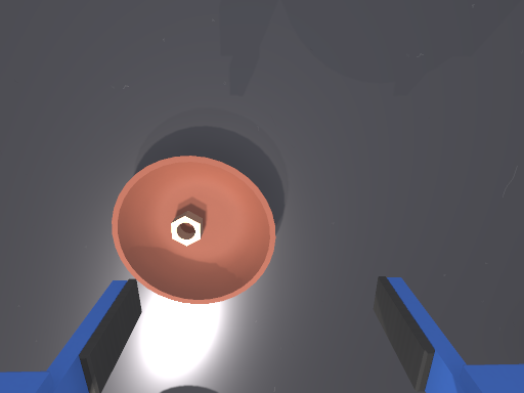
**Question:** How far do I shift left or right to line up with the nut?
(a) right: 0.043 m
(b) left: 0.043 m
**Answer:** b

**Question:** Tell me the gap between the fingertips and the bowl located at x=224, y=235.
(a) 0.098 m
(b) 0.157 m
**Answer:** a

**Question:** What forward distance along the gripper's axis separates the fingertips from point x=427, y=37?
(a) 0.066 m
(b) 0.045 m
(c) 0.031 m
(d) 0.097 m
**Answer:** d

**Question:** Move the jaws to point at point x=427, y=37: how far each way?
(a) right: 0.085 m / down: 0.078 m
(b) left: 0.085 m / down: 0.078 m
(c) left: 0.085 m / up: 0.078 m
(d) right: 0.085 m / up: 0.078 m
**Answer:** d

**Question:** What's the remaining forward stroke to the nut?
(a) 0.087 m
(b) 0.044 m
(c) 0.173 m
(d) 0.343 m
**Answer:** a

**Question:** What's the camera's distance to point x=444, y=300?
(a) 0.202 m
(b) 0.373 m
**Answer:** a

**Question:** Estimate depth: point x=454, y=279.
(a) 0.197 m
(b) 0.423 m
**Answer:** a

